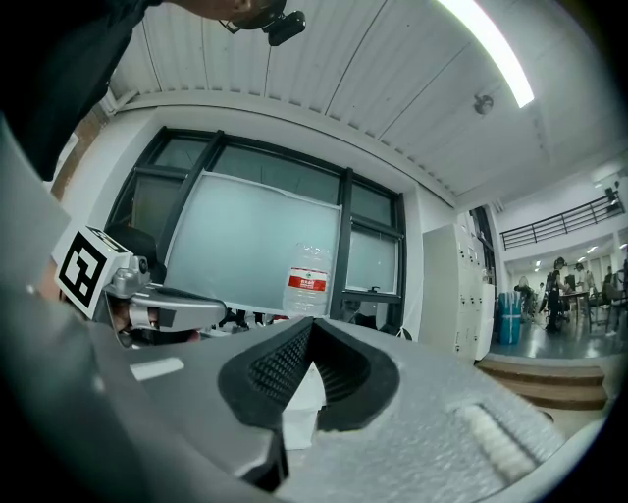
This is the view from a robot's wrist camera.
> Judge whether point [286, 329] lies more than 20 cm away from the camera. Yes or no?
No
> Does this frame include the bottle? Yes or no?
Yes
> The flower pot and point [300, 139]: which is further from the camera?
I don't see the flower pot anywhere in the frame.
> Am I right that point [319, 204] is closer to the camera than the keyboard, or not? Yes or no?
I can't spot any keyboard.
